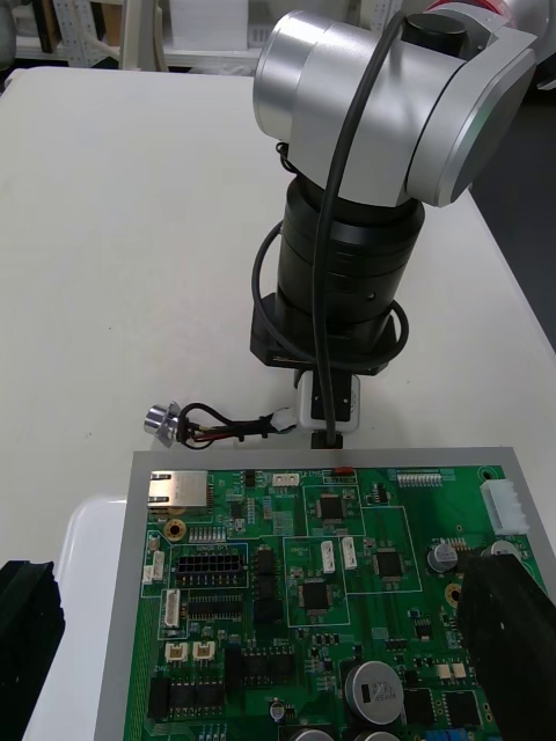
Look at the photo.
Operator: If you cut the picture in two and binned the half with the white connector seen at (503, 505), which half, left or right, did you bin?
Robot: right
Operator: If a crop mistakenly cut the white connector out of the photo, which half was kept, right or left?
Robot: left
